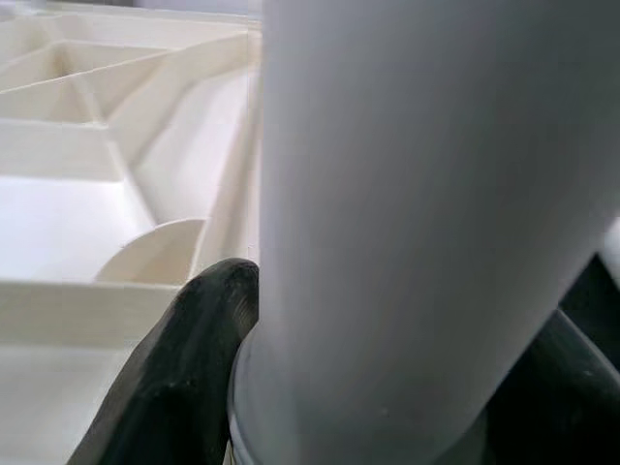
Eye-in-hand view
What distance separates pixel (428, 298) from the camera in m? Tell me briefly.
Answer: I'd say 0.051 m.
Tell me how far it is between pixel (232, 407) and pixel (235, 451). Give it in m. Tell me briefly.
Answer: Approximately 0.006 m.
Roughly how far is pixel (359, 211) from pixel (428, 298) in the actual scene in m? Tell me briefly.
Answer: I get 0.015 m.
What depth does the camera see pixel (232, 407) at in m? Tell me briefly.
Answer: Close to 0.061 m.
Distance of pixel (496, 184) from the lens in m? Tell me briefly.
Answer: Maybe 0.044 m.
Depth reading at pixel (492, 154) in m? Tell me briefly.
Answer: About 0.042 m from the camera.
